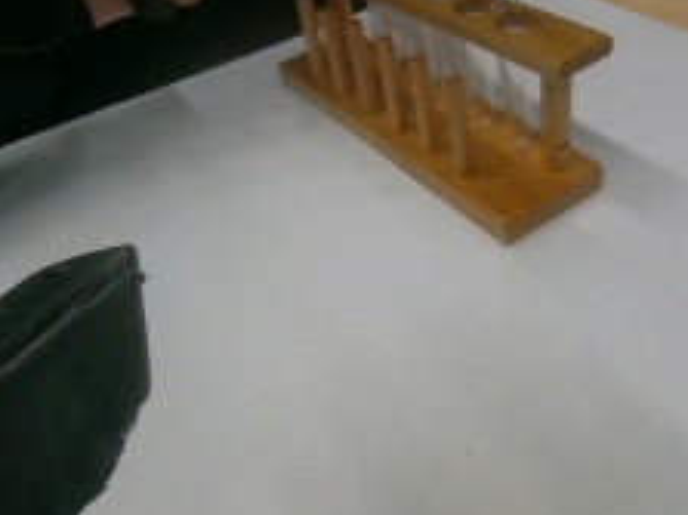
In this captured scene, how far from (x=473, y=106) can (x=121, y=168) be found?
0.225 metres

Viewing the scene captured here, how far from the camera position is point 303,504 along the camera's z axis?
247 millimetres

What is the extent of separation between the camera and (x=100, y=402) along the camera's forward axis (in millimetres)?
79

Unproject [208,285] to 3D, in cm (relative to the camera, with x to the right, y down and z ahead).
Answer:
(-6.7, 1.4, 34.1)

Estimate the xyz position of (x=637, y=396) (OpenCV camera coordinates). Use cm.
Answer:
(11.3, 5.4, 25.0)

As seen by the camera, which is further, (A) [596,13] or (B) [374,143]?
(A) [596,13]

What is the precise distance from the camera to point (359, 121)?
1.313ft

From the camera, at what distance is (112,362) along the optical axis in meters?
0.081

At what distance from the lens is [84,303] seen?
0.252ft

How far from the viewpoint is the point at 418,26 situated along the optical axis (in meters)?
0.359

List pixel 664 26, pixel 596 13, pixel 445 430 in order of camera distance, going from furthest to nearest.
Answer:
1. pixel 596 13
2. pixel 664 26
3. pixel 445 430

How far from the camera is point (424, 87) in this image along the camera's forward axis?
0.338 metres

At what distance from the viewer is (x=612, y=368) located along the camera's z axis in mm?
261

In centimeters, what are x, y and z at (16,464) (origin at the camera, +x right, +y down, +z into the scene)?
(-3.0, 1.9, 6.6)

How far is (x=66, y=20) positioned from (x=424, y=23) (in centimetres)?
20.0

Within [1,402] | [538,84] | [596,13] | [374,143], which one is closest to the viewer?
[1,402]

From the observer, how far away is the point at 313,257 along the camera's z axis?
34.2cm

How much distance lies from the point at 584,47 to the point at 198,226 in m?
0.221

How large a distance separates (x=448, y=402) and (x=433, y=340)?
0.106ft

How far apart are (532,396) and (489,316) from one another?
0.045 meters

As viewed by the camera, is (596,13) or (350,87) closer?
(350,87)

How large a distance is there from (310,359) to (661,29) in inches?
13.86

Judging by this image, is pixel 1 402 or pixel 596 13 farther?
pixel 596 13
